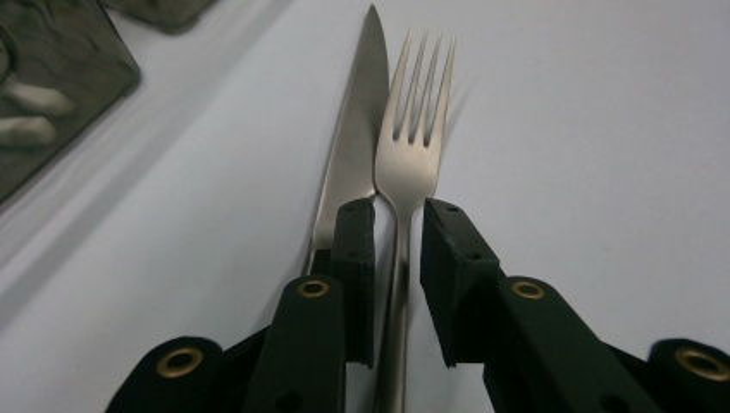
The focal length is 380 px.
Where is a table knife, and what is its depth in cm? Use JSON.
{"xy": [355, 129], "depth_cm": 14.4}
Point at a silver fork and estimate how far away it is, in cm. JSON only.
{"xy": [419, 129], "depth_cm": 14.4}
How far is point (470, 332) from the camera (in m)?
0.076
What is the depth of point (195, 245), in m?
0.123
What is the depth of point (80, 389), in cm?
10.2
